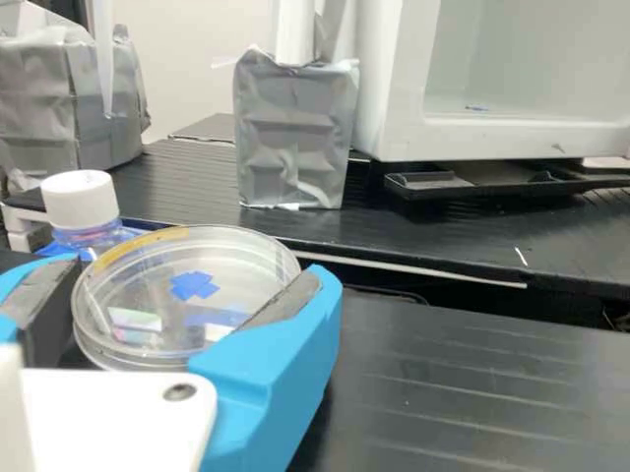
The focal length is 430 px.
| camera-to-spot at pixel (224, 96) distance | 1100 mm |
| the spot at pixel (242, 197) distance from viewpoint | 356 mm |
| depth to the spot at pixel (84, 20) | 1139 mm |
| the spot at pixel (323, 162) observed depth | 343 mm |
| the spot at pixel (314, 186) camera distance | 351 mm |
| camera-to-spot at pixel (567, 207) distance | 384 mm |
| distance from the spot at pixel (84, 20) to the spot at pixel (314, 186) | 1129 mm |
| measured depth of the spot at pixel (598, 195) | 423 mm |
